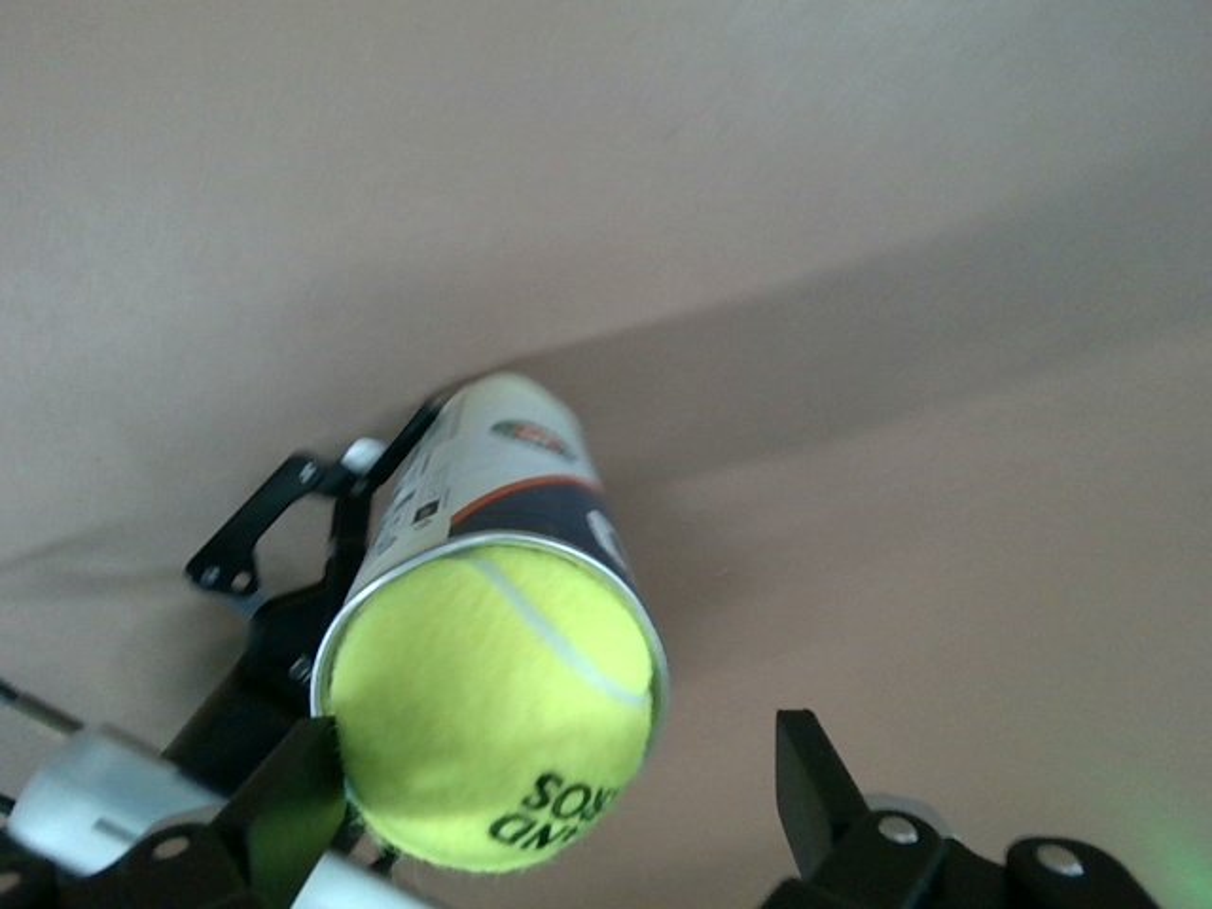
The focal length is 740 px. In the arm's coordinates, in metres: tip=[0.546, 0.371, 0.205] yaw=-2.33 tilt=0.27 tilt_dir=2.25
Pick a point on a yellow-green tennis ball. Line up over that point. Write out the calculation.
Yellow-green tennis ball: at (489, 695)
Where the gripper would land: (562, 724)
Error right in the picture ≈ -0.011 m
Error up in the picture ≈ 0.021 m
Picture right, in the arm's axes = (cos(yaw), sin(yaw)) = (cos(-2.33), sin(-2.33)) = (-0.688, -0.725)
Picture up, in the arm's axes = (-sin(yaw), cos(yaw)) = (0.725, -0.688)
Move = error right * picture right + error up * picture up = -0.011 * (-0.688, -0.725) + 0.021 * (0.725, -0.688) = (0.023, -0.006) m
Target = tip + move = (0.546, 0.371) + (0.023, -0.006) = (0.569, 0.365) m
Length of the move = sqrt(0.023^2 + (-0.006)^2) = 0.024 m
Lined up to begin with (within 0.02 m)? 0.024 >= 0.02, so no
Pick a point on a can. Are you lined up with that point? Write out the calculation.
Can: at (502, 472)
Where the gripper would land: (562, 724)
Error right in the picture ≈ -0.019 m
Error up in the picture ≈ 0.040 m
Picture right, in the arm's axes = (cos(yaw), sin(yaw)) = (cos(-2.33), sin(-2.33)) = (-0.688, -0.725)
Picture up, in the arm's axes = (-sin(yaw), cos(yaw)) = (0.725, -0.688)
Move = error right * picture right + error up * picture up = -0.019 * (-0.688, -0.725) + 0.040 * (0.725, -0.688) = (0.042, -0.014) m
Target = tip + move = (0.546, 0.371) + (0.042, -0.014) = (0.588, 0.357) m
Length of the move = sqrt(0.042^2 + (-0.014)^2) = 0.044 m
Lined up (within 0.02 m)? 0.044 >= 0.02, so no
